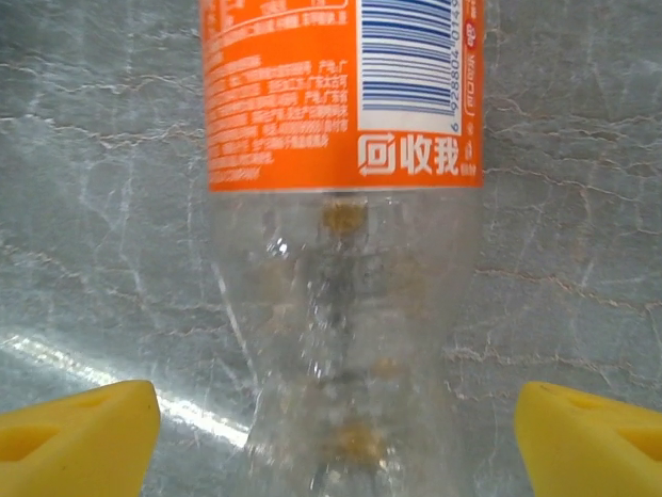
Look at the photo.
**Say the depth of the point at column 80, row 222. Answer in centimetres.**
15.4cm

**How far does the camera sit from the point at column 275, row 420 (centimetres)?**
16.1cm

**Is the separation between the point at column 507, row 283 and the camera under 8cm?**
no

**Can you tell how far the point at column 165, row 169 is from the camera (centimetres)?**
15.0cm

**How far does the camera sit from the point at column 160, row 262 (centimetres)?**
15.4cm

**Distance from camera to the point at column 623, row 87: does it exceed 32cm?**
no

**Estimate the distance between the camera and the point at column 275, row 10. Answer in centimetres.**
7.6cm

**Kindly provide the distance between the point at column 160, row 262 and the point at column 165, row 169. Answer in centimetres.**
3.4cm

